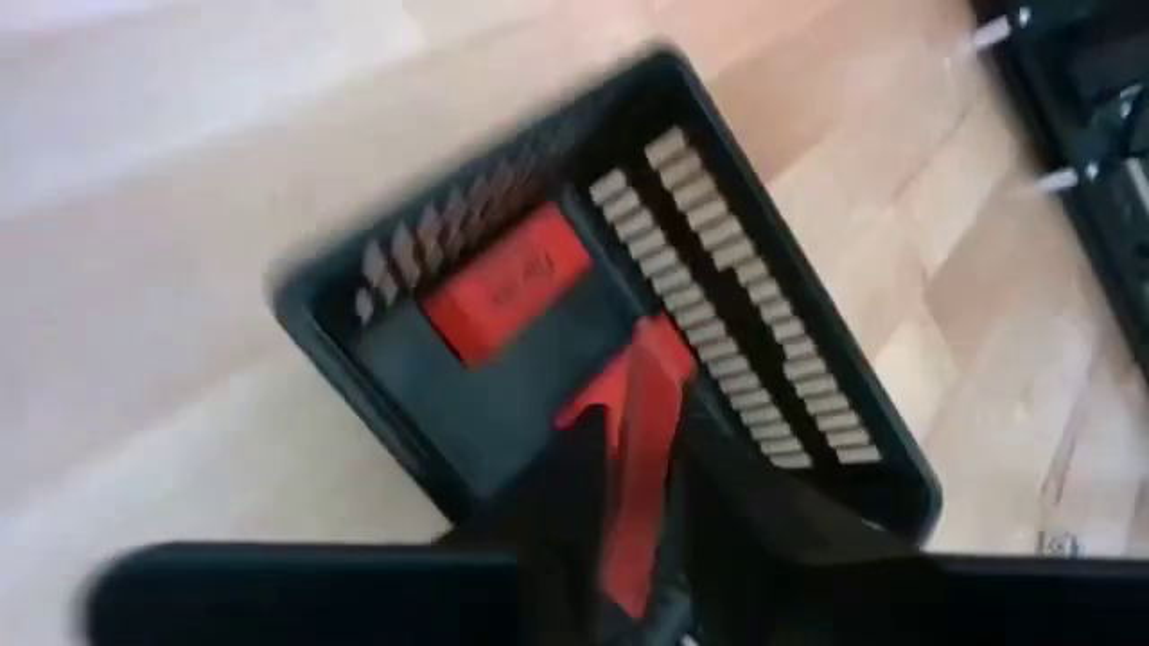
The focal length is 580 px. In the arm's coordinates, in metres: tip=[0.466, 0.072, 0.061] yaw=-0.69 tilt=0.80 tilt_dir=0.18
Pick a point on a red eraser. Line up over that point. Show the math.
Red eraser: pixel (516, 279)
Going straight down, the gripper lands at: (490, 442)
Offset right in the image ≈ 0.000 m
Offset up in the image ≈ 0.044 m
Image right, in the arm's axes = (cos(yaw), sin(yaw)) = (cos(-0.69), sin(-0.69)) = (0.771, -0.637)
Image up, in the arm's axes = (-sin(yaw), cos(yaw)) = (0.637, 0.771)
Move = offset right × image right + offset up × image up = 0.000 × (0.771, -0.637) + 0.044 × (0.637, 0.771) = (0.028, 0.034) m
Goal = tip + move = (0.466, 0.072) + (0.028, 0.034) = (0.494, 0.106) m
Length of the move = √(0.028² + 0.034²) = 0.044 m
Lined up before moving (within 0.02 m)? 0.044 ≥ 0.02, so no
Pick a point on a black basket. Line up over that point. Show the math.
Black basket: pixel (632, 158)
Going straight down, the gripper lands at: (490, 442)
Offset right in the image ≈ 0.026 m
Offset up in the image ≈ 0.078 m
Image right, in the arm's axes = (cos(yaw), sin(yaw)) = (cos(-0.69), sin(-0.69)) = (0.771, -0.637)
Image up, in the arm's axes = (-sin(yaw), cos(yaw)) = (0.637, 0.771)
Move = offset right × image right + offset up × image up = 0.026 × (0.771, -0.637) + 0.078 × (0.637, 0.771) = (0.070, 0.044) m
Goal = tip + move = (0.466, 0.072) + (0.070, 0.044) = (0.536, 0.116) m
Length of the move = √(0.070² + 0.044²) = 0.083 m
Lined up before moving (within 0.02 m)? 0.083 ≥ 0.02, so no
